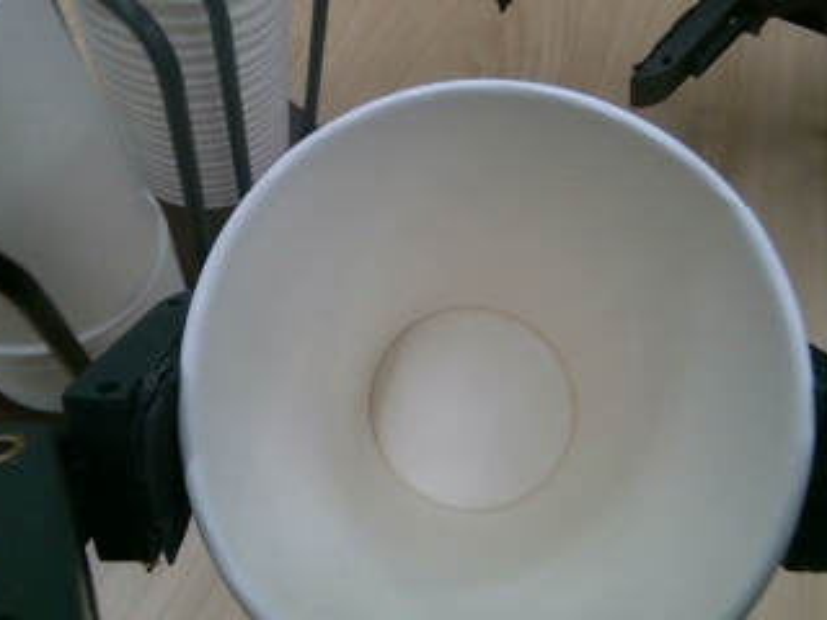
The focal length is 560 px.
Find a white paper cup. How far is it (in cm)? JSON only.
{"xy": [484, 375], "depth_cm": 10.9}
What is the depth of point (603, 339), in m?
0.09
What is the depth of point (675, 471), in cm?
7.2
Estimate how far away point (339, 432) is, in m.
0.09
